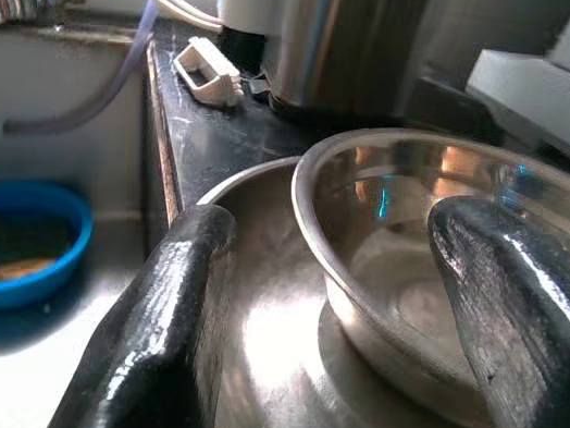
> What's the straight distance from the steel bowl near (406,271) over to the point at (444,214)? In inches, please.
3.5
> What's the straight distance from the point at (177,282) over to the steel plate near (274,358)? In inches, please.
3.4
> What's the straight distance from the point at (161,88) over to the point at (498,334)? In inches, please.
11.4
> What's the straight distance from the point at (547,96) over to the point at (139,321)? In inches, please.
19.2
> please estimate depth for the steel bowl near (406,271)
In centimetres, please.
17.8
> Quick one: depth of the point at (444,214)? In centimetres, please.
9.3
